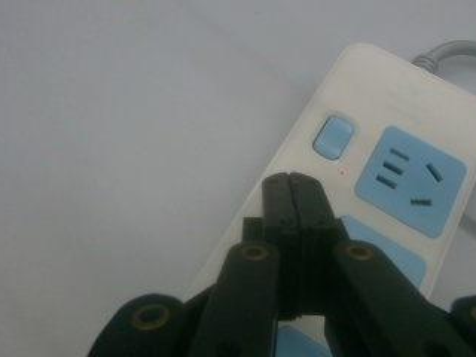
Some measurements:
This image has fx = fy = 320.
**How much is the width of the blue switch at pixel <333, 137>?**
0.4 in.

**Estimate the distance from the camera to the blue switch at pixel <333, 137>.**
4.9 in.

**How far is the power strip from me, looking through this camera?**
5.0 in.

